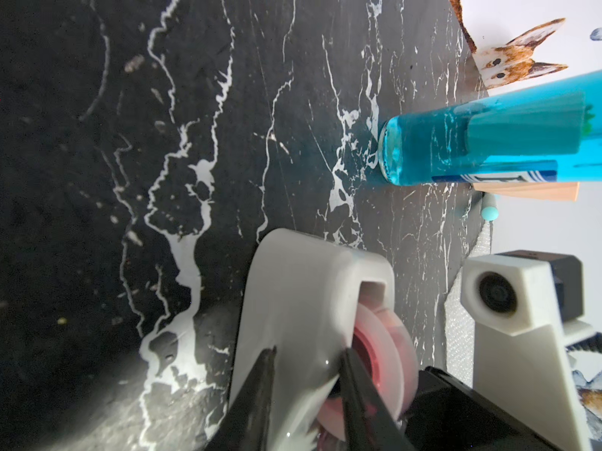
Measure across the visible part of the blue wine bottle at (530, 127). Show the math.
Real size ~ 5.0 cm
Edge pixels: (523, 89), (541, 181)
Apparent size = sqrt((541 - 523)**2 + (181 - 89)**2) = 94 px
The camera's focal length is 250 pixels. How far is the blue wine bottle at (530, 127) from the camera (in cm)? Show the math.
Distance = focal length * real size / apparent size = 250 * 5.0 / 94 = 13.3 cm
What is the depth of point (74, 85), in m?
0.07
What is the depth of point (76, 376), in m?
0.08
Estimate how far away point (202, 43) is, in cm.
9.7
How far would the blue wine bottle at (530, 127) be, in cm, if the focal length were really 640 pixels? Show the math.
Distance = focal length * real size / apparent size = 640 * 5.0 / 94 = 34.0 cm
